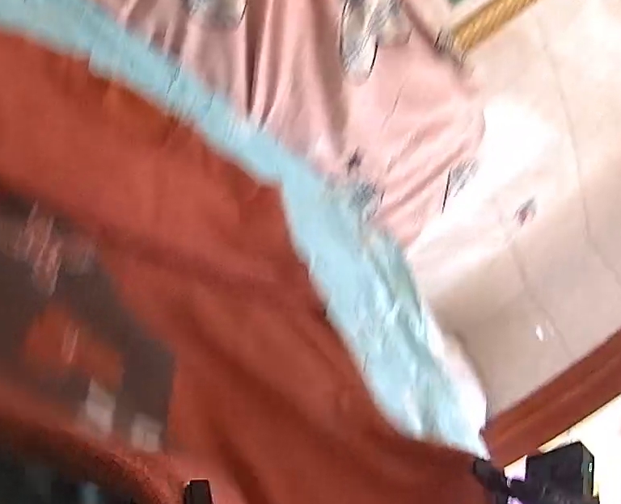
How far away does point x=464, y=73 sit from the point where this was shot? 1.109 meters.
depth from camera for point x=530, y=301 2.291 meters.
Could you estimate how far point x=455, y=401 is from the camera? 0.934 meters.
